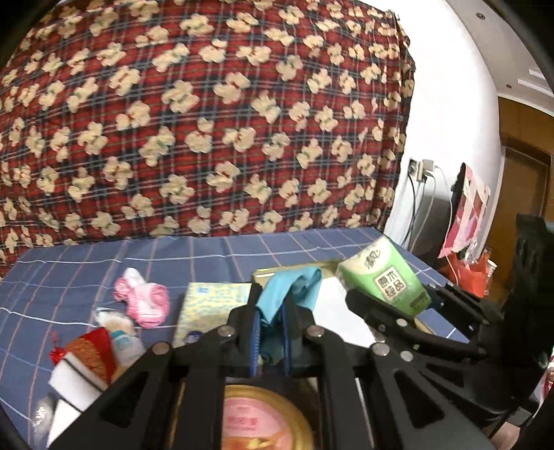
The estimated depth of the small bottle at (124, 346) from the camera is 16.4 cm.
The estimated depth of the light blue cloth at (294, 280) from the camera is 10.7 cm.
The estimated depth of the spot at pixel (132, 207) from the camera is 39.9 cm.
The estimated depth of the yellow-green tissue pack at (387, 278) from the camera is 13.2 cm.
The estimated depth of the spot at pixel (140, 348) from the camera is 17.7 cm.
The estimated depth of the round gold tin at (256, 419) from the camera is 12.1 cm.
